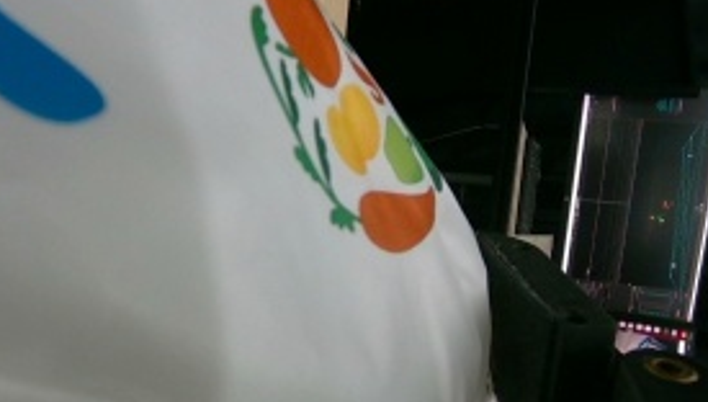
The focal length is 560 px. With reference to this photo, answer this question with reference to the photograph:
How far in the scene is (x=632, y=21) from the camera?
139.1 centimetres

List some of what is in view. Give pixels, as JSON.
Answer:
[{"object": "pouch", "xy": [104, 253]}]

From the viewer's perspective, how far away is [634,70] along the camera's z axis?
1343 millimetres

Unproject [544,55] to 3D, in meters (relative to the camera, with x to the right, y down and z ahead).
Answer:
(0.468, -0.356, 1.431)

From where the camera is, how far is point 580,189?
4.785 feet

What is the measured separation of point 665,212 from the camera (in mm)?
1389

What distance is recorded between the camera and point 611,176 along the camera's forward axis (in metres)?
1.43

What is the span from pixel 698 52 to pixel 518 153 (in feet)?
2.31

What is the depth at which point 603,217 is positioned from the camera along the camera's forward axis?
4.786 ft

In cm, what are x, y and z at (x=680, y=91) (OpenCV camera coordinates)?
(72.8, -24.2, 129.8)

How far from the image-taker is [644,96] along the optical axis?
1.34 meters

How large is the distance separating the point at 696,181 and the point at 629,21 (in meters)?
0.41

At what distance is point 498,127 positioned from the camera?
1.72 metres

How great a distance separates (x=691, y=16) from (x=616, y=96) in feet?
1.12
